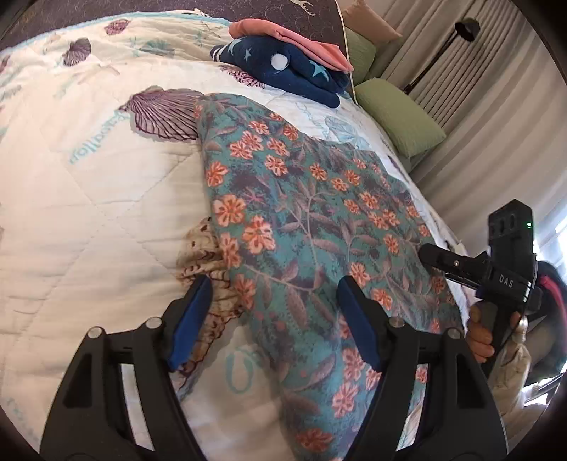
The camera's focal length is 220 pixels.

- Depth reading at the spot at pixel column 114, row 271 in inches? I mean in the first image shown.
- About 3.7 in from the camera.
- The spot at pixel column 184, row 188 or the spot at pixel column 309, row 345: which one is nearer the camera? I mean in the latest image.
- The spot at pixel column 309, row 345, it seems.
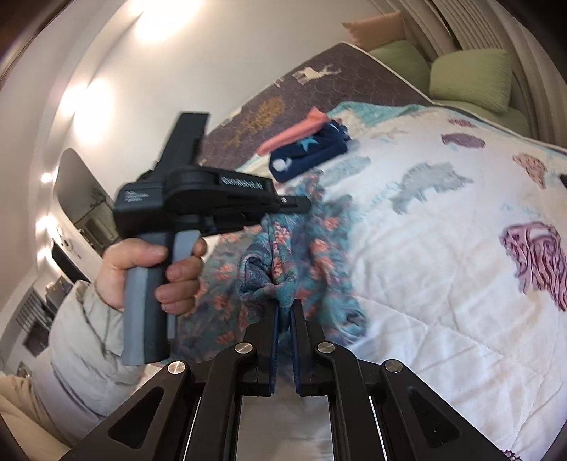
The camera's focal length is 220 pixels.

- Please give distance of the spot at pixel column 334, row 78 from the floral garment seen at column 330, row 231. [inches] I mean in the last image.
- Estimated: 42.8 in.
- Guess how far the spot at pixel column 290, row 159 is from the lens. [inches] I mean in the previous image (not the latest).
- It's about 6.7 in away.
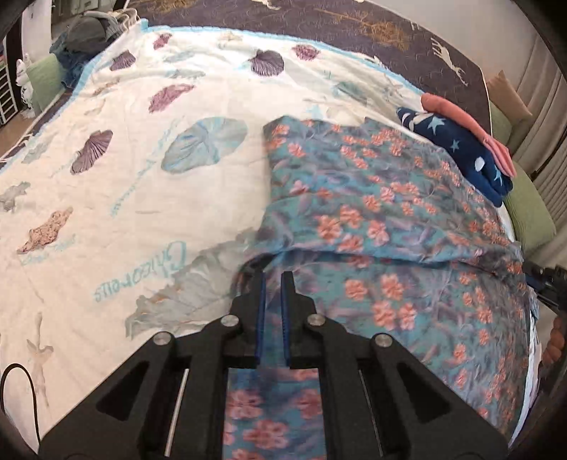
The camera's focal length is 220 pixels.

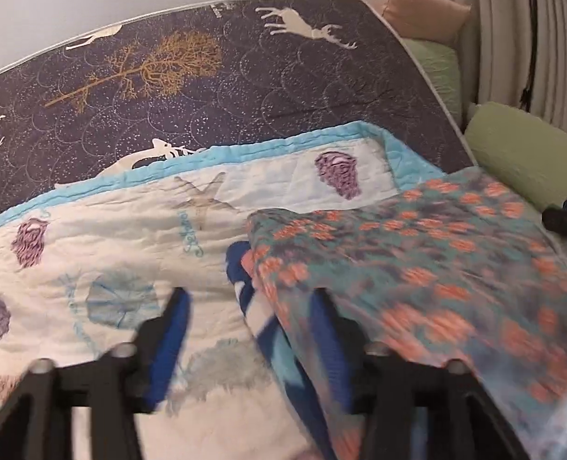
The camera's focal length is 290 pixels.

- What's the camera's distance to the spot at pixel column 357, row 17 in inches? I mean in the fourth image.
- It's roughly 27.8 in from the lens.
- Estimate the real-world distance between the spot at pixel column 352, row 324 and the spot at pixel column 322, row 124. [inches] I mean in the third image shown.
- Close to 8.7 in.
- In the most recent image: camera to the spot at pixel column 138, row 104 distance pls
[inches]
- It's 19.7 in away.
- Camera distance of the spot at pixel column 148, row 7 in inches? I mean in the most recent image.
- The spot at pixel column 148, row 7 sits about 23.0 in away.
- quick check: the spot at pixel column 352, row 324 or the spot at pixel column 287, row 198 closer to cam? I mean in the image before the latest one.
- The spot at pixel column 352, row 324 is nearer the lens.
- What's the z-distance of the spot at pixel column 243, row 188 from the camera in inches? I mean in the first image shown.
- Its depth is about 5.0 in.
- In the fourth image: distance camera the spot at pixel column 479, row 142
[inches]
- It's 29.0 in away.
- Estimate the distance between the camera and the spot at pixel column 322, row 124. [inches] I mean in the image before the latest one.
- The camera is 9.5 in from the spot at pixel column 322, row 124.
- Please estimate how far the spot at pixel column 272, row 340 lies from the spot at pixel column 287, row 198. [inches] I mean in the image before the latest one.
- I'd say 4.0 in.
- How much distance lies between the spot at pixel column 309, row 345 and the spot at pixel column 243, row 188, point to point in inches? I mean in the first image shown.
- The distance is about 3.6 in.
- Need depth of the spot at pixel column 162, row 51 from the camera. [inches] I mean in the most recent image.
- That's 21.6 in.
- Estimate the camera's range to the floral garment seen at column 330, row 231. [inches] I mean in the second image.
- Maybe 8.4 in.
